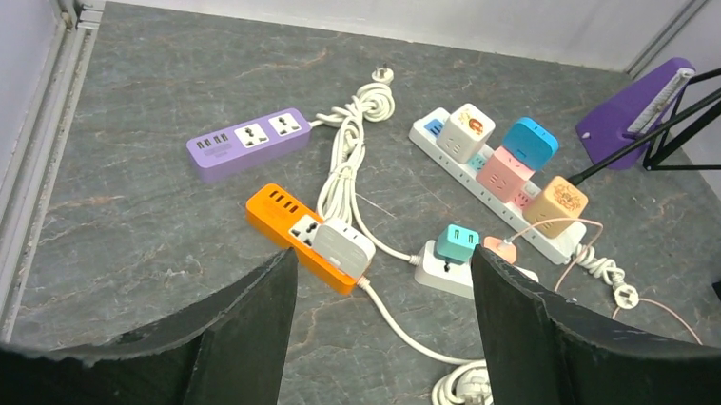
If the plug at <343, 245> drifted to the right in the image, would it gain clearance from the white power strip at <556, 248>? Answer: No
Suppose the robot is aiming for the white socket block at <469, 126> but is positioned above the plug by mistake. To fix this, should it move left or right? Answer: Right
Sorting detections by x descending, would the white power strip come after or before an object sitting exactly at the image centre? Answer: Before
